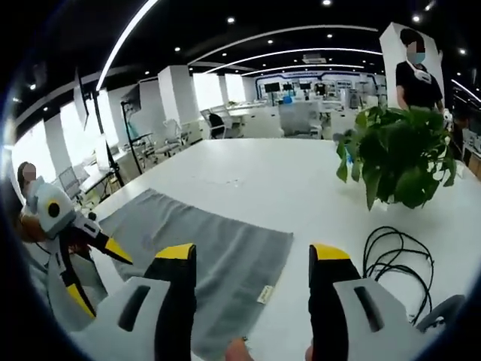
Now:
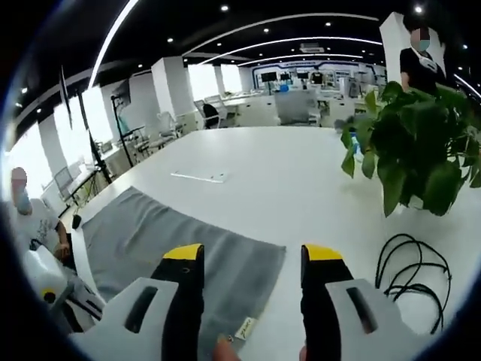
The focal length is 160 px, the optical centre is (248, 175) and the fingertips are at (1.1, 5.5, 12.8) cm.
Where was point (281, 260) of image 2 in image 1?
[290, 243]
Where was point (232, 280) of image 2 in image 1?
[252, 259]
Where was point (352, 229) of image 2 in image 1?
[343, 222]
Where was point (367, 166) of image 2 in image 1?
[355, 172]
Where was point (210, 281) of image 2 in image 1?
[234, 262]
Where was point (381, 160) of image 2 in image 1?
[364, 167]
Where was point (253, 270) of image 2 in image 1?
[268, 251]
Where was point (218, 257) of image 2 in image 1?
[239, 244]
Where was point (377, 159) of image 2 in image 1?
[362, 167]
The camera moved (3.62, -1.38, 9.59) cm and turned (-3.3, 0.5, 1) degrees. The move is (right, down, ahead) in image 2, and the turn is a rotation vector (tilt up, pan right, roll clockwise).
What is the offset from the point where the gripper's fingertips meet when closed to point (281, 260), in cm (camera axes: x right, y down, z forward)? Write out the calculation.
Match in image 1: (290, 243)
Lens distortion: too large to triangulate
Depth by eye ≈ 24.4 cm
Right of the camera ≈ 5.8 cm
Down from the camera ≈ 14.7 cm
Offset = (right, down, depth) - fingertips = (5.8, 14.7, 24.4) - (1.1, 5.5, 12.8) = (4.7, 9.2, 11.6) cm
Between the fingers? no
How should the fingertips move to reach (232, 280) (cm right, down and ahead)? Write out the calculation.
Match in image 1: (252, 259)
Lens distortion: too large to triangulate
Depth by eye ≈ 22.5 cm
Right of the camera ≈ -2.6 cm
Down from the camera ≈ 17.5 cm
Offset = (right, down, depth) - fingertips = (-2.6, 17.5, 22.5) - (1.1, 5.5, 12.8) = (-3.7, 12.0, 9.7) cm
Between the fingers? no
